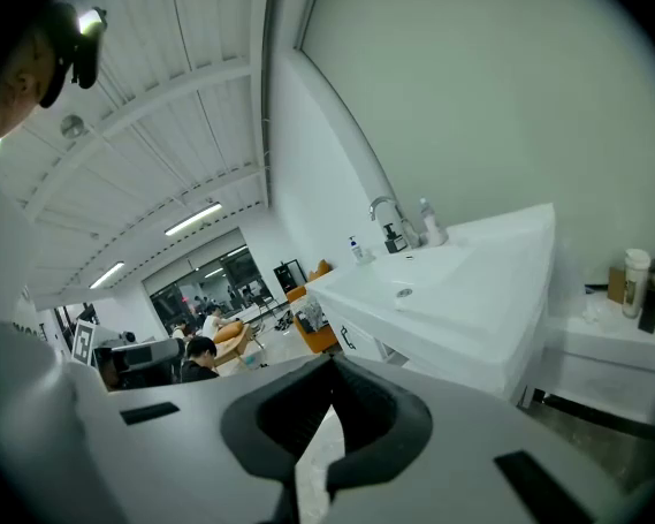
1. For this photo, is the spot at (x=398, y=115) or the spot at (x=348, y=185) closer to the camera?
It's the spot at (x=398, y=115).
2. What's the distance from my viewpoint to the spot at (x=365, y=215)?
The camera is 105.1 cm from the spot at (x=365, y=215).
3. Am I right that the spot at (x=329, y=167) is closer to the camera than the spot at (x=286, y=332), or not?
yes
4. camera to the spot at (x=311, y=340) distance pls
141.1 cm from the camera.
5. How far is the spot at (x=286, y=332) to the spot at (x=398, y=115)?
I'd say 300.4 cm.
